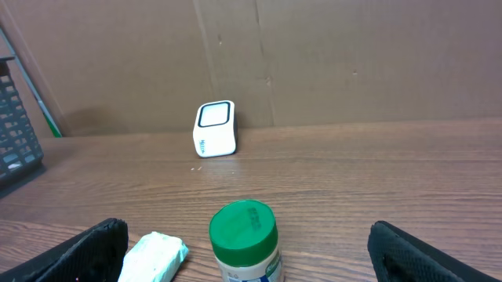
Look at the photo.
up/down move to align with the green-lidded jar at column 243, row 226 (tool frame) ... 4 in down
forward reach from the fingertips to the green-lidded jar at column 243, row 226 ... 4 in
